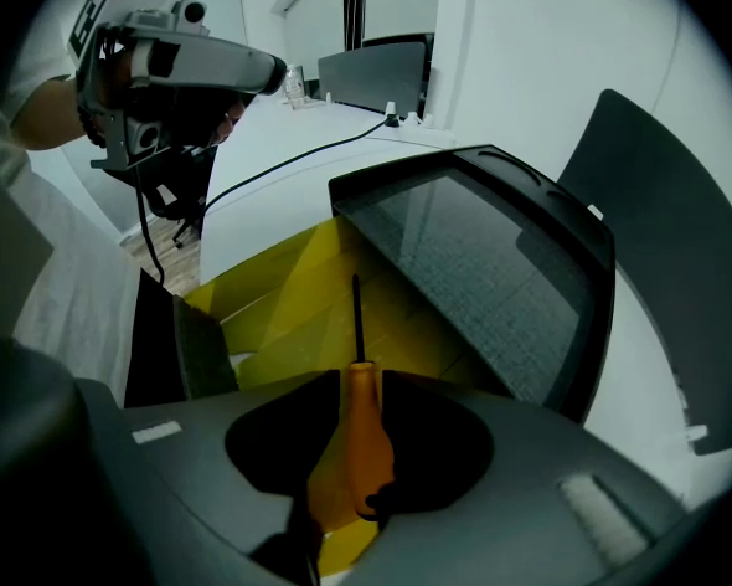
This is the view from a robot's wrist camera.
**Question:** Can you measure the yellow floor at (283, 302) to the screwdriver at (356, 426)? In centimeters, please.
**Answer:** 11.3 centimeters

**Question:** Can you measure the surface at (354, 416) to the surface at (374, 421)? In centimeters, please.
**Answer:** 1.3 centimeters

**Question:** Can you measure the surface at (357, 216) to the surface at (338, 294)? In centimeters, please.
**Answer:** 6.8 centimeters

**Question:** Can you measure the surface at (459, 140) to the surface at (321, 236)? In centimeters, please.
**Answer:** 59.7 centimeters

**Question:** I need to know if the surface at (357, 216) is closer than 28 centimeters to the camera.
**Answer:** Yes

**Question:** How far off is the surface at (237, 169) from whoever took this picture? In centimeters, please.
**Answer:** 30.6 centimeters

